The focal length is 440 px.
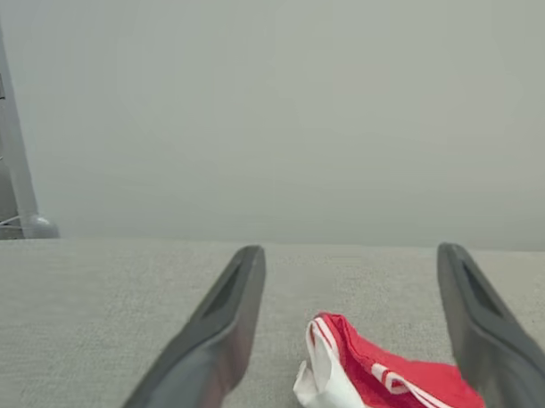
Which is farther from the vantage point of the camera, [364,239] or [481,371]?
[364,239]

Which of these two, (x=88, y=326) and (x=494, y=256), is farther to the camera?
(x=494, y=256)

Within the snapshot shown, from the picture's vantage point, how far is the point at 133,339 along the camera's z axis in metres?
0.321

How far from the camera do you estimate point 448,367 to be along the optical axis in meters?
0.287

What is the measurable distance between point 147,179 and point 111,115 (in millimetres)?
102

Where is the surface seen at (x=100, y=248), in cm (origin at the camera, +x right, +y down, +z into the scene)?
(-16.5, 4.3, 44.3)

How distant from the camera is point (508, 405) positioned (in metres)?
0.061

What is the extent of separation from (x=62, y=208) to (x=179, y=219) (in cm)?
17.4

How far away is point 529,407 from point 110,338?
31.1 cm

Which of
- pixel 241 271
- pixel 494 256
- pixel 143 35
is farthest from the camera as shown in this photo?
pixel 143 35

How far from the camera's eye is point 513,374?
64 millimetres

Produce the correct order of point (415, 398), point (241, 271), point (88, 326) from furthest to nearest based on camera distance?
point (88, 326), point (415, 398), point (241, 271)

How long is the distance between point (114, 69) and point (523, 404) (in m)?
0.634

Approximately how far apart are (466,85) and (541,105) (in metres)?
0.128

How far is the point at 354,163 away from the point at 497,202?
10.17 inches

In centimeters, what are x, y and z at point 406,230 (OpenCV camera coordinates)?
(22.5, 4.4, 71.4)

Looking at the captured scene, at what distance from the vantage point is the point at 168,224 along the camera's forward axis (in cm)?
71.6

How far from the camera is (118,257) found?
0.426m

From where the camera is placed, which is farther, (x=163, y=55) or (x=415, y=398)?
(x=163, y=55)

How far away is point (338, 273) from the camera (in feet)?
1.343

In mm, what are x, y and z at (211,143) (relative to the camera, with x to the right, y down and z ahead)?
(-86, -86, 652)

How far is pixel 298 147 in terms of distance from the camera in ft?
2.139

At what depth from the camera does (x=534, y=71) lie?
590 mm
